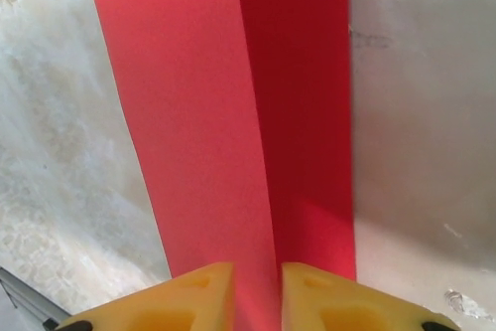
To point the jaws dead-on at the red paper located at <248, 183>, how much should they move horizontally and vertically in the gripper's own frame? Answer in a sentence. Answer: Centering the claw on the red paper located at <248, 183> means moving it 0.2 centimeters to the left and 2.4 centimeters up.
Along the gripper's axis, how far is the red paper located at <248, 183> ahead of the jaws? Answer in a sentence. Answer: For the fingertips to be even with the red paper located at <248, 183>, the arm must advance 0.6 centimeters.
